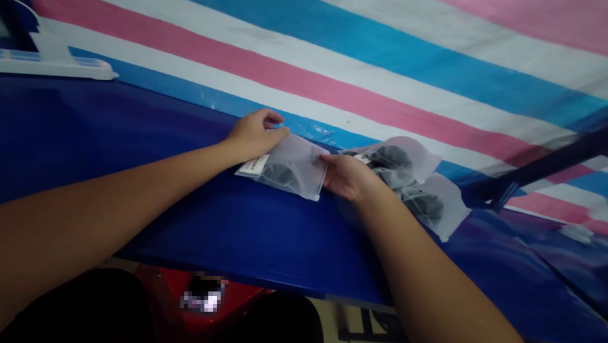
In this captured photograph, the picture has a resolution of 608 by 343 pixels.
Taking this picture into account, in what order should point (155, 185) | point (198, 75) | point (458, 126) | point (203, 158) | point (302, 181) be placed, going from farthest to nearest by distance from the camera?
1. point (458, 126)
2. point (198, 75)
3. point (302, 181)
4. point (203, 158)
5. point (155, 185)

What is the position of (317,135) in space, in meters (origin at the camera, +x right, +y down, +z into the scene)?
(0.032, -0.125, 0.529)

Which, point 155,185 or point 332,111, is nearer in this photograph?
point 155,185

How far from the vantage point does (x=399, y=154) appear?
1.290 feet

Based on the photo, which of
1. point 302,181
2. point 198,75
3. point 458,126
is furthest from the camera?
point 458,126

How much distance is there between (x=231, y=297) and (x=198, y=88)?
60.0cm

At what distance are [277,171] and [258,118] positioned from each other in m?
0.107

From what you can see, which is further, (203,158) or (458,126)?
(458,126)

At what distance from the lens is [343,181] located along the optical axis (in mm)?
313

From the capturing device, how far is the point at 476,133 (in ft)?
1.660

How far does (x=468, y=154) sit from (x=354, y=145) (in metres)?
0.279

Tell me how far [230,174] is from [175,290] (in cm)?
35.2

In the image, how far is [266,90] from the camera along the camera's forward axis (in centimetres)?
45.1

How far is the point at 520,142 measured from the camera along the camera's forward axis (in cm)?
51.2

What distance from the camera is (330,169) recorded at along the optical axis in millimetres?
350

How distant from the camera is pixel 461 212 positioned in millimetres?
454

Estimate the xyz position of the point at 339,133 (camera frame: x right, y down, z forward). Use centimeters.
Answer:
(8.9, -13.0, 53.4)

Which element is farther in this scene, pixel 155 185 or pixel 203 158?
pixel 203 158

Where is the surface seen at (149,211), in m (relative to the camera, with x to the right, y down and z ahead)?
(-0.156, 0.052, 0.191)

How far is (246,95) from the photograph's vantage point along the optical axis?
46.0cm

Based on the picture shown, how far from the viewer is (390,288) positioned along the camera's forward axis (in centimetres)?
24.9

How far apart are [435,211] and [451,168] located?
10.64 inches

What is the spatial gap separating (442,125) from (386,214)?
0.374 m
